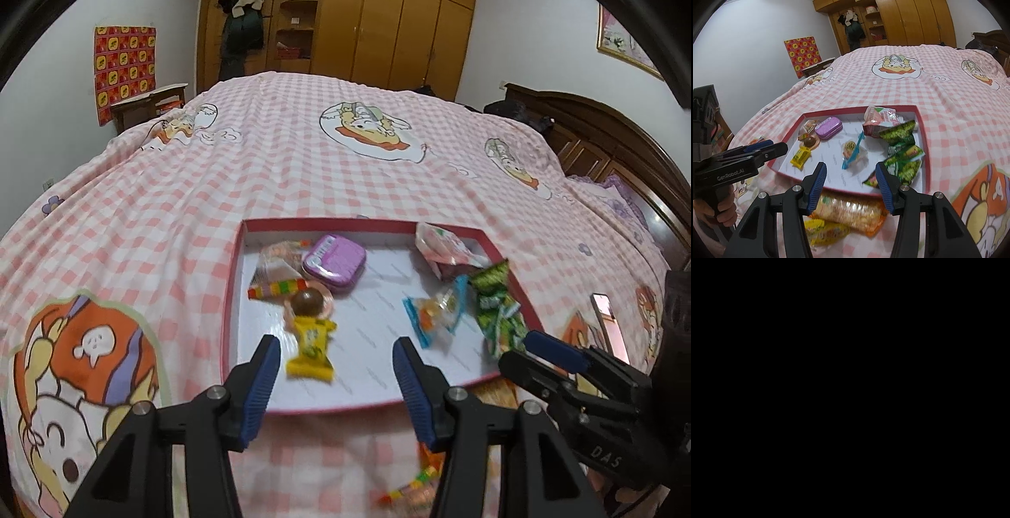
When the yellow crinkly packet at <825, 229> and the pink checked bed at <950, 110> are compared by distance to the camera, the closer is the yellow crinkly packet.
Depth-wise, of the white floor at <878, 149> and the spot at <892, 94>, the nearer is the white floor at <878, 149>.
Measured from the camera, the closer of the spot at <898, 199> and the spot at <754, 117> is the spot at <898, 199>.
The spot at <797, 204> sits 0.060 meters from the camera.
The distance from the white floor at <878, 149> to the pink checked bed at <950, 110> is 0.202 meters.
